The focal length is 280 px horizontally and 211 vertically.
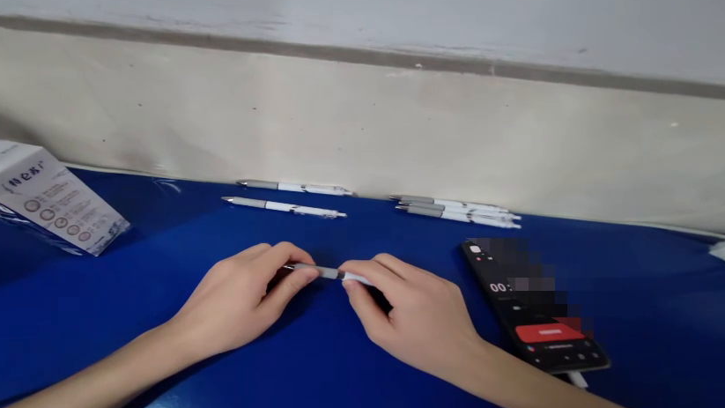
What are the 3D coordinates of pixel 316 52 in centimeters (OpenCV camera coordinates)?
(-3.7, -15.2, 21.6)

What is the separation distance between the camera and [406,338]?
197 millimetres

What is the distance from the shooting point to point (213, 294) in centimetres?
17.9

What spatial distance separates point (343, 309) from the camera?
222mm

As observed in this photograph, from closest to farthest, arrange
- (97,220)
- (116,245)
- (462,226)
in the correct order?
1. (97,220)
2. (116,245)
3. (462,226)

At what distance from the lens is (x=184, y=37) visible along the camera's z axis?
19.9 centimetres

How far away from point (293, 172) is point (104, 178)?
0.779 ft

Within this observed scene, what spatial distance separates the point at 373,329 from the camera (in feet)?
0.681

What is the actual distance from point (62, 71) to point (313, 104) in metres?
0.215

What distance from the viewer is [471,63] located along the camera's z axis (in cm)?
23.4

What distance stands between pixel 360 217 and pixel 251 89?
201mm

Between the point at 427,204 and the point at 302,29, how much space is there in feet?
0.851

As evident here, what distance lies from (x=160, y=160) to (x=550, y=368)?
1.529ft

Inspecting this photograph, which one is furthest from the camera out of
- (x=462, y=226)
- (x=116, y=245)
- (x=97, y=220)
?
(x=462, y=226)

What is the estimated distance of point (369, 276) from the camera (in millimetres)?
220

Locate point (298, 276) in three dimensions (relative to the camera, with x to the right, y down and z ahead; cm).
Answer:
(-5.2, 7.8, 21.6)

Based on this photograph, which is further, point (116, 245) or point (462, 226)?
point (462, 226)

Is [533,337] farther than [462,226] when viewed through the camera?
No

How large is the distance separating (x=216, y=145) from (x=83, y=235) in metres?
0.171

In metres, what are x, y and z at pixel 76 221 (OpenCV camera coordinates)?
(-0.242, 0.019, 0.197)

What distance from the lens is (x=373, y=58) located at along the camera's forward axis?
22.4cm

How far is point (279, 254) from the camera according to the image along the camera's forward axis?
20.9cm
